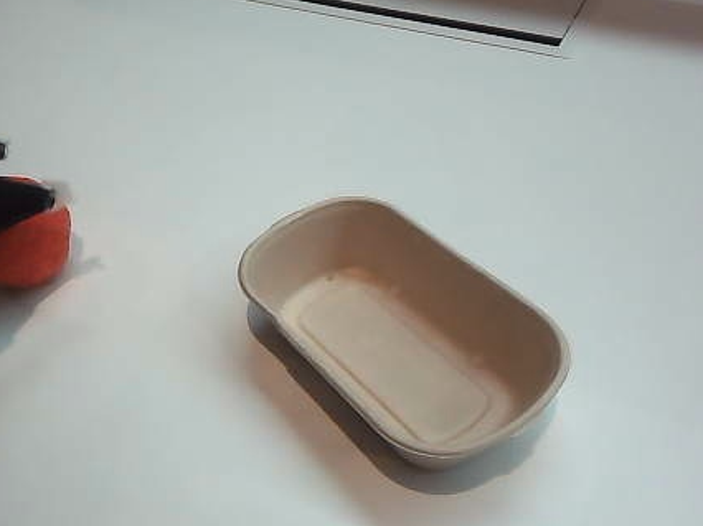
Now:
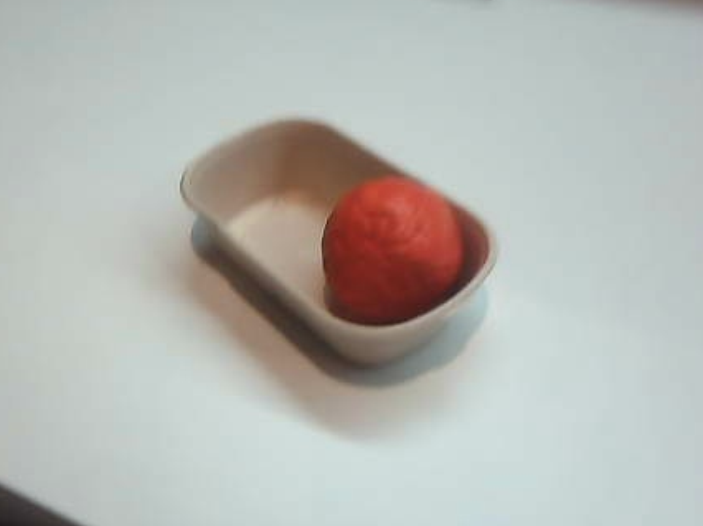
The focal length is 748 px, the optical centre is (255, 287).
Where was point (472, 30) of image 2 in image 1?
[537, 85]
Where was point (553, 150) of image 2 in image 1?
[624, 226]
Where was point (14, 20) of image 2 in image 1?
[69, 70]
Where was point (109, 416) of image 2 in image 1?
[165, 515]
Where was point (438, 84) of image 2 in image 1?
[500, 147]
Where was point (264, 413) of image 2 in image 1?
[322, 518]
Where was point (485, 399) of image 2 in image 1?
[553, 513]
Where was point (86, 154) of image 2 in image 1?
[141, 220]
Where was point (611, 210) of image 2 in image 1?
[686, 297]
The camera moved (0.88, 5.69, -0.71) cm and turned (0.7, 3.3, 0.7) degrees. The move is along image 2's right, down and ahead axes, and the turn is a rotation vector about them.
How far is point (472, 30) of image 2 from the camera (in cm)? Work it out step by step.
Same point in image 1: (537, 85)
Lens distortion: small
Corrected for the turn = (537, 85) rotated by (-0.7, -3.3, -0.7) degrees = (486, 96)
Disparity in y = 96 - 30 = 66 px
Pixels from centre = 96 - 287 = -191 px
Depth = (focal length * move down - pixels from centre * move ahead) / disparity = (748 * 5.69 - (-191) * (-0.71)) / 66 = (4256.12 - 135.61) / 66 = 4120.51 / 66 = 62.4 cm
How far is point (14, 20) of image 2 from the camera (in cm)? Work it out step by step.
Same point in image 1: (69, 70)
Lens distortion: small
Corrected for the turn = (69, 70) rotated by (-0.7, -3.3, -0.7) degrees = (21, 79)
Disparity in y = 79 - 20 = 59 px
Pixels from centre = 79 - 287 = -208 px
Depth = (focal length * move down - pixels from centre * move ahead) / disparity = (748 * 5.69 - (-208) * (-0.71)) / 59 = (4256.12 - 147.68) / 59 = 4108.44 / 59 = 69.6 cm
